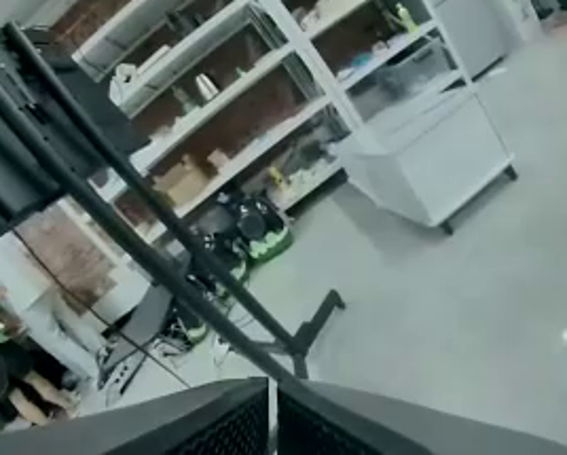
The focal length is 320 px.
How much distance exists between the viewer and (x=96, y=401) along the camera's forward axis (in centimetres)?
202.4

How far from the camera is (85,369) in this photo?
88.00 inches

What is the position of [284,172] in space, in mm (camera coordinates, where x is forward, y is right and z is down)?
(2603, 9, -452)

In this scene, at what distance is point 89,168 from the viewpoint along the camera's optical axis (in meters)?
0.789

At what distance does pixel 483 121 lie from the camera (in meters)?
1.126

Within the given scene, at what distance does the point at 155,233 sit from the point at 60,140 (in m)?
1.597

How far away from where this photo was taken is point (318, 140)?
2.680 meters

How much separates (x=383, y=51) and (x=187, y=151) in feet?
5.707

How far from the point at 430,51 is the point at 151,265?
2350 mm

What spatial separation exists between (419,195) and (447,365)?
628 mm

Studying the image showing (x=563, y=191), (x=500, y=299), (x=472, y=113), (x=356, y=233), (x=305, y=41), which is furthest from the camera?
(x=305, y=41)

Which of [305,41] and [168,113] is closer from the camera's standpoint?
[305,41]

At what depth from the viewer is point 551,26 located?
6.836 feet

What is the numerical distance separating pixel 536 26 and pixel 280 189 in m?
2.743

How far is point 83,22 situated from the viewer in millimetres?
2159

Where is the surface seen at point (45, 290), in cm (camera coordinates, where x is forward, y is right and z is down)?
(203.2, -176.7, 48.1)

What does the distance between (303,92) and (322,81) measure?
0.591m

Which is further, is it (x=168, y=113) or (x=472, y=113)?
(x=168, y=113)

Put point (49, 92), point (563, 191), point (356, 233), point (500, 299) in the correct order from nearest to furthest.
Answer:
1. point (49, 92)
2. point (500, 299)
3. point (563, 191)
4. point (356, 233)

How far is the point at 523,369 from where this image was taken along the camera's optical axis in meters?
0.662

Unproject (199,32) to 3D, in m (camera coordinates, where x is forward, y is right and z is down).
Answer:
(1.782, -0.520, -1.221)

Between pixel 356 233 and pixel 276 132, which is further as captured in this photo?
pixel 276 132

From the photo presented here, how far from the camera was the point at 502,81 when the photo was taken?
1.937m
